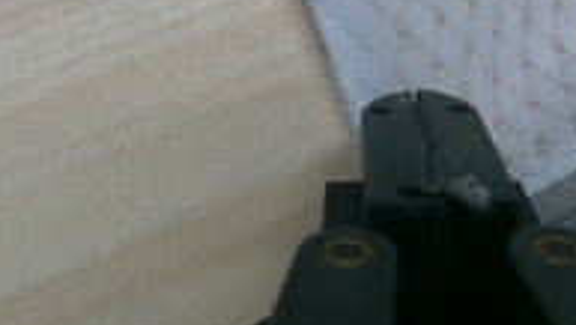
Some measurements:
Point 535,284 sits 0.062 m from the camera.
From the lens, point 255,240 is about 0.114 m away.
From point 255,240 to point 290,126 it is 0.020 m.
From the viewpoint of this photo, point 285,228 is 0.114 m away.
